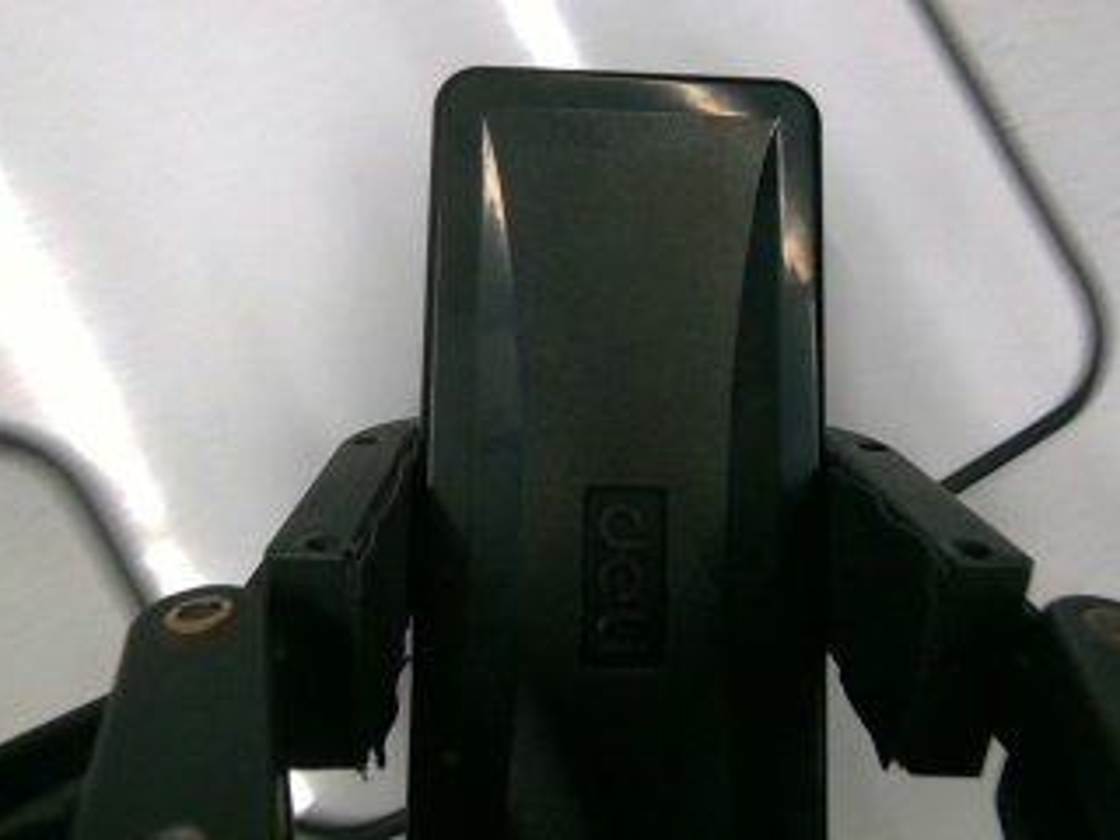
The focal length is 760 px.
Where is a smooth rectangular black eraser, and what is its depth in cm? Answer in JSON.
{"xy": [624, 351], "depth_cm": 7.8}
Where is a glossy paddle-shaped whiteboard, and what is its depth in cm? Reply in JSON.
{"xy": [1, 264], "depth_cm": 11.3}
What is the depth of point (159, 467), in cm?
11.3
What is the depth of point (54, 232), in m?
0.115
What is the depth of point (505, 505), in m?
0.076
